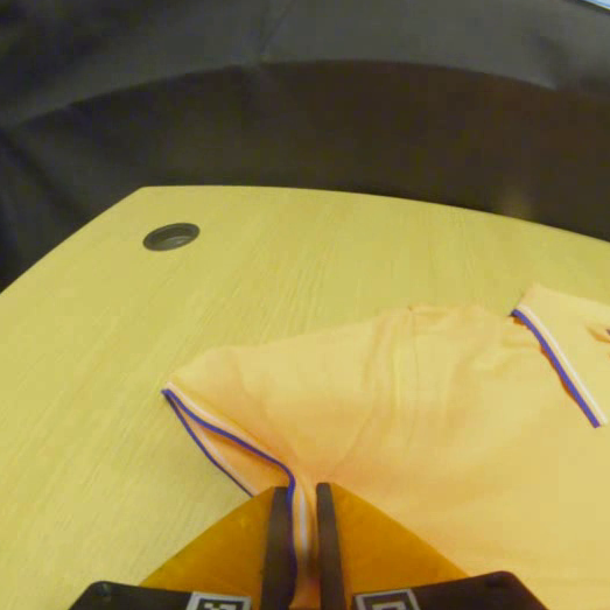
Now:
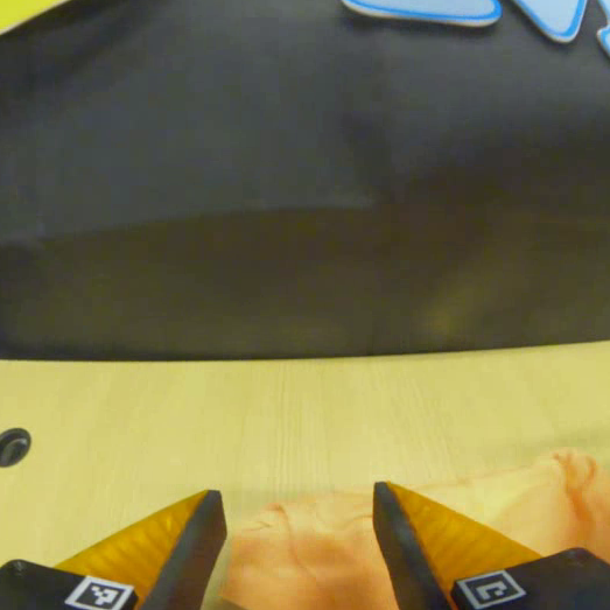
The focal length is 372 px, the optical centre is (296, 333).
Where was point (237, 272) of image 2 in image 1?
[447, 114]
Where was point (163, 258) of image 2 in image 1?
[387, 91]
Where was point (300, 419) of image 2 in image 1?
[482, 246]
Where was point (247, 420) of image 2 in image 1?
[434, 239]
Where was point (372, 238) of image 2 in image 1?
[552, 115]
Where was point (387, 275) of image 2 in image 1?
[560, 148]
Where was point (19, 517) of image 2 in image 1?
[170, 283]
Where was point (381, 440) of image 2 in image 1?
[552, 273]
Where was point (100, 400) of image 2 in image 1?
[280, 212]
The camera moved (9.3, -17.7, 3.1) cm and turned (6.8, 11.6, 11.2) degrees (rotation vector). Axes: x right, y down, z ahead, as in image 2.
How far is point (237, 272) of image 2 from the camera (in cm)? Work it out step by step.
Same point in image 1: (447, 114)
Lens distortion: too large to triangulate
Depth by eye ≈ 32.3 cm
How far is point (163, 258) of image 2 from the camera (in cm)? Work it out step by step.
Same point in image 1: (387, 91)
Lens distortion: too large to triangulate
Depth by eye ≈ 31.2 cm
